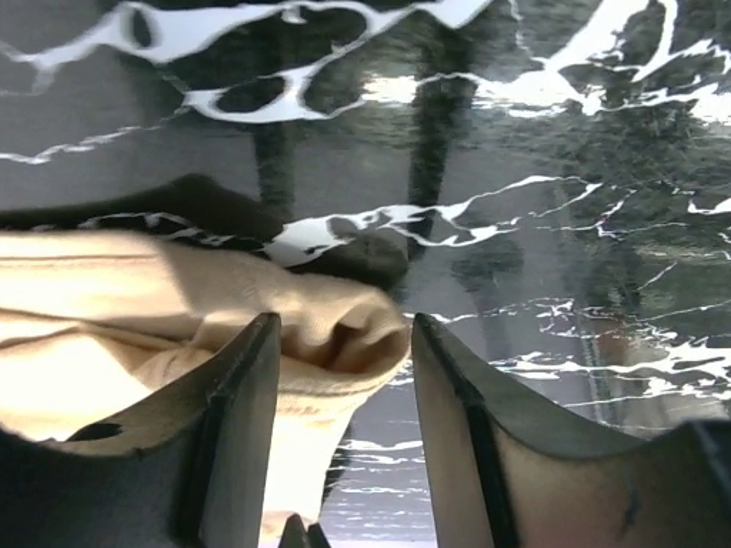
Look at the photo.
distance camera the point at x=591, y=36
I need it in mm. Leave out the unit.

84

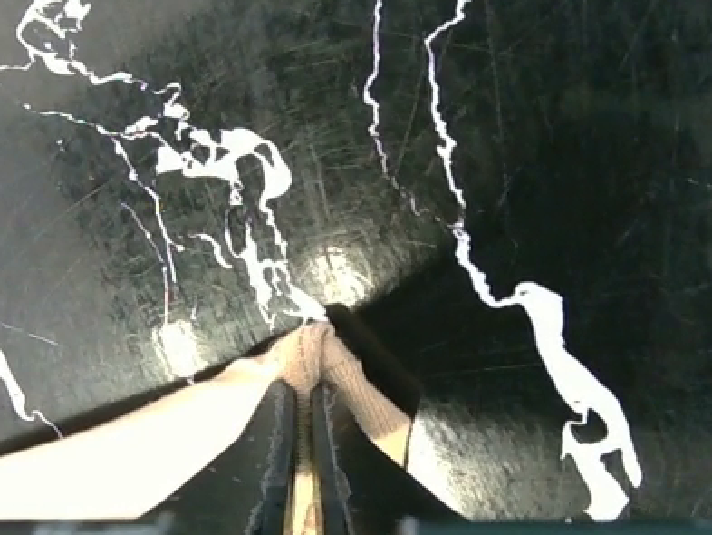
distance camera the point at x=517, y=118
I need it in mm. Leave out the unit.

126

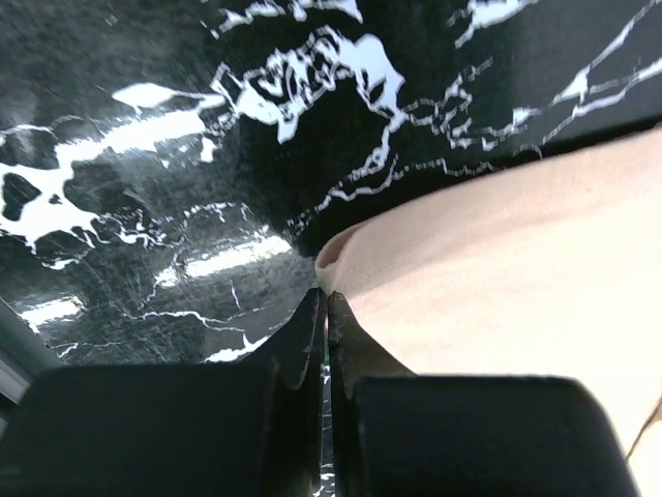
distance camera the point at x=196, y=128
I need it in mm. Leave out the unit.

124

